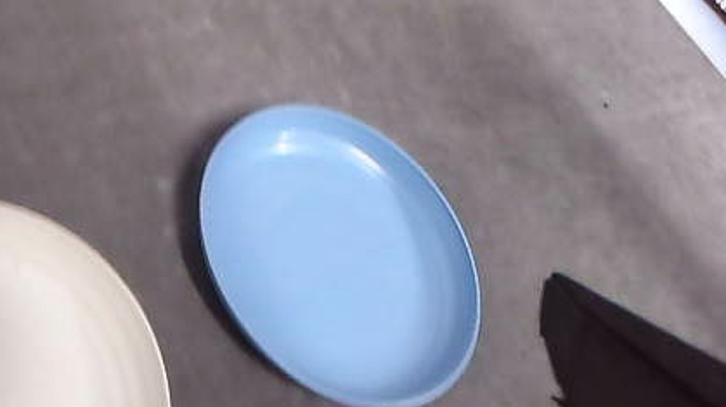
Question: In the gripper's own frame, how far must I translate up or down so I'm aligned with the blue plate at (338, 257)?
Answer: Down 19.0 cm

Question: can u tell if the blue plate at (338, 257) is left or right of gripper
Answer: Right

